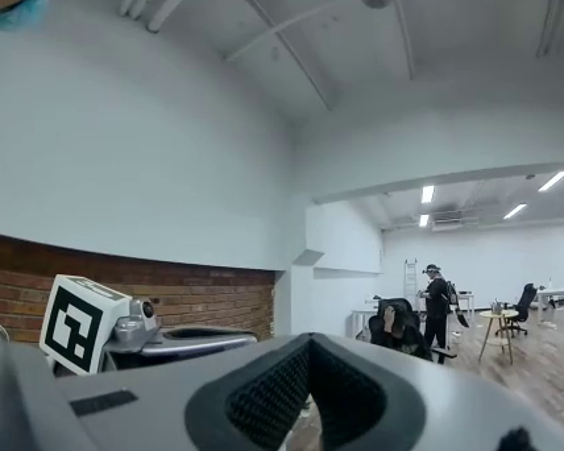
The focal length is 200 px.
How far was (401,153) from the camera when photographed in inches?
59.69

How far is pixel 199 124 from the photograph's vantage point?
1273 mm

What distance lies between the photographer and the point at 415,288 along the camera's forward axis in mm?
5117

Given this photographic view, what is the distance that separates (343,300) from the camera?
11.017 feet

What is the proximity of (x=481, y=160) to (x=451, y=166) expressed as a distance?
10.65 inches

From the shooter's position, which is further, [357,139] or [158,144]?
[357,139]

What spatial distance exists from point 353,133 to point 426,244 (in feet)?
17.123

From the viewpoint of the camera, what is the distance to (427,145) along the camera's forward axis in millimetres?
1381

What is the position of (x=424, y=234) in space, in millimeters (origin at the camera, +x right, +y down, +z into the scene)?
(4423, 224, 5240)

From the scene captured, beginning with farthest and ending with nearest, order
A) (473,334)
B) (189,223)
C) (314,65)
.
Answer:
(473,334)
(314,65)
(189,223)

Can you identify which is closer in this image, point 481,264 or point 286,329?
point 286,329

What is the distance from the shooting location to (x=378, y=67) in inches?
63.01

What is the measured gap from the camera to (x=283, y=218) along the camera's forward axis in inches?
76.40

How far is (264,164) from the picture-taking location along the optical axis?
1.802m

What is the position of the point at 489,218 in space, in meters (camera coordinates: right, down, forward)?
(6.034, -0.316, 4.013)

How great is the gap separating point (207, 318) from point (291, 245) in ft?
3.144

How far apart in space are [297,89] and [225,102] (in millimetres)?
836

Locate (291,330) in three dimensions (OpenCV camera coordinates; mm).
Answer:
(72, 961, 1691)

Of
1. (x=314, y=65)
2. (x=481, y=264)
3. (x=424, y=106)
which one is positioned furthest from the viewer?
(x=481, y=264)

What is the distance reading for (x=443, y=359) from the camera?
1095 millimetres

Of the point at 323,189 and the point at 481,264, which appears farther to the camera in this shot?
the point at 481,264

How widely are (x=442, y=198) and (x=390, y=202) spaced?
4.659ft

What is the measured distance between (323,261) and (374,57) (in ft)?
7.849
